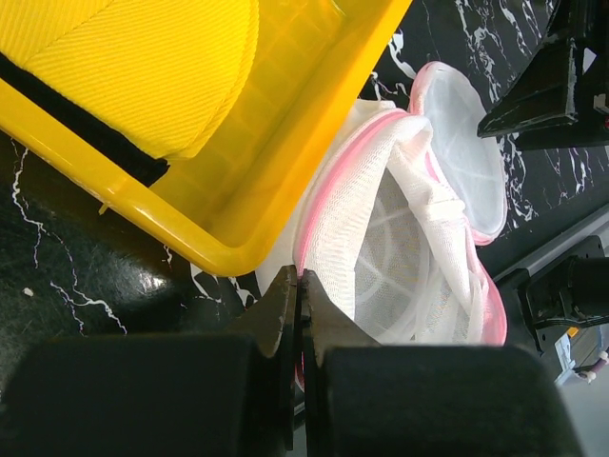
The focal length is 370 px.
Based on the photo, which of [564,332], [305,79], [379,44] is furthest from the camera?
[564,332]

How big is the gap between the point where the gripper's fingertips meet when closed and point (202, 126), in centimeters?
8.0

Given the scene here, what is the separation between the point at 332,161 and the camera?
15.9cm

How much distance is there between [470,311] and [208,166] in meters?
0.165

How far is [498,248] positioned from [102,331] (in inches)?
13.55

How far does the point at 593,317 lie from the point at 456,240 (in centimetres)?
28.4

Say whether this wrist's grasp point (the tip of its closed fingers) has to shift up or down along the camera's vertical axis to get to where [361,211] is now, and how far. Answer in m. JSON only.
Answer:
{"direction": "up", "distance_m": 0.028}

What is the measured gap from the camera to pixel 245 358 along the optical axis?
37 millimetres

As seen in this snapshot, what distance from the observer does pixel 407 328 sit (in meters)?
0.208

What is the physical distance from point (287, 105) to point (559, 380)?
0.388 metres

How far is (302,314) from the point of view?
98mm

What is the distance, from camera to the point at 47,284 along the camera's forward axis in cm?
16.7

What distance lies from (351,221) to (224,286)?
0.309ft

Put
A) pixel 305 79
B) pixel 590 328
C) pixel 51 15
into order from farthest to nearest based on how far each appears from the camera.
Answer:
pixel 590 328
pixel 305 79
pixel 51 15

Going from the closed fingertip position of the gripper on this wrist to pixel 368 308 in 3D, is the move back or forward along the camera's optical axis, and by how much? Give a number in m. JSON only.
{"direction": "forward", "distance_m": 0.069}

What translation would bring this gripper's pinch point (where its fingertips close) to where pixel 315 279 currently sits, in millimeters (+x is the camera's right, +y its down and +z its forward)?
(5, -3, -21)

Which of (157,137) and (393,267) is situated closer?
(157,137)

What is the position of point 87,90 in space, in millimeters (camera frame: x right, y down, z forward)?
(-87, -56, 146)

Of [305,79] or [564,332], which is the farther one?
[564,332]

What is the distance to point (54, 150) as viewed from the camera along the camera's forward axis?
12.0 cm

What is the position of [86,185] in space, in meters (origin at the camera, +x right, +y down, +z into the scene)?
(-0.075, -0.016, 0.126)

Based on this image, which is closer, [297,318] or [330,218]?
[297,318]

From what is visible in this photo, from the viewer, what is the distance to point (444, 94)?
12.57 inches

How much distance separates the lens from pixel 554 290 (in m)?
0.383

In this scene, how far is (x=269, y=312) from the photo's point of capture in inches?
3.80

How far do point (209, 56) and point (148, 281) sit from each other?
0.374 ft

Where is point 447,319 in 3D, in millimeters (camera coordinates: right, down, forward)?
(77, 48, 201)
